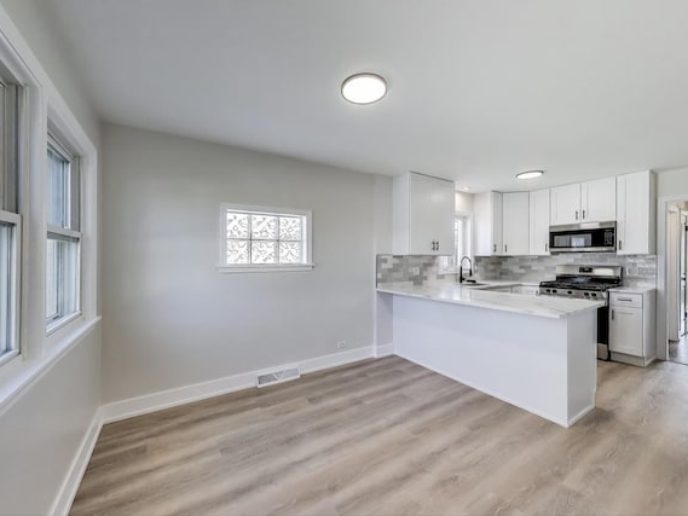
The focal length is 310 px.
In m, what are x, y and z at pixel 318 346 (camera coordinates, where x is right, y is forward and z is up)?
(-0.29, 3.50, -1.01)

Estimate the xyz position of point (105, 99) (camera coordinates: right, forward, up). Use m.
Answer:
(-1.62, 2.09, 1.08)

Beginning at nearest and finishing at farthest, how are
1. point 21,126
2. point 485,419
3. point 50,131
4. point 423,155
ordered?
point 21,126 → point 50,131 → point 485,419 → point 423,155

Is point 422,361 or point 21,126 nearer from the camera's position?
point 21,126

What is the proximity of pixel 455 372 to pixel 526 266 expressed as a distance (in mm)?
2955

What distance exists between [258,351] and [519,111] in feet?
10.0

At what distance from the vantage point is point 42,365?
125cm

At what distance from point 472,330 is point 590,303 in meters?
0.99

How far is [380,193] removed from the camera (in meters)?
3.98

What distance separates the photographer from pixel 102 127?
241 cm

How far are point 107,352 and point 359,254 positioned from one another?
8.55ft

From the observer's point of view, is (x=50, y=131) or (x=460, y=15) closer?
(x=460, y=15)

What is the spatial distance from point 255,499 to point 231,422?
2.82ft

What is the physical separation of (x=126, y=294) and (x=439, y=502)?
103 inches

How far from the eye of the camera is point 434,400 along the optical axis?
9.11ft

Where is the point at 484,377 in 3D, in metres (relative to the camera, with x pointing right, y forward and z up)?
(1.35, 2.95, -1.15)

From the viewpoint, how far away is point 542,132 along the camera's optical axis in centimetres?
260

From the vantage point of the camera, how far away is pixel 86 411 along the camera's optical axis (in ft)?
6.58

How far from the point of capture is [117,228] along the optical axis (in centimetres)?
246

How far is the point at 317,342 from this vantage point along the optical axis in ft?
11.5

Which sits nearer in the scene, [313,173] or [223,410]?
[223,410]

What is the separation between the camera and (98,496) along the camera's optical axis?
1671mm

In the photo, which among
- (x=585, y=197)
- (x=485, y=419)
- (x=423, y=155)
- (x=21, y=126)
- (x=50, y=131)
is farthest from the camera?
(x=585, y=197)
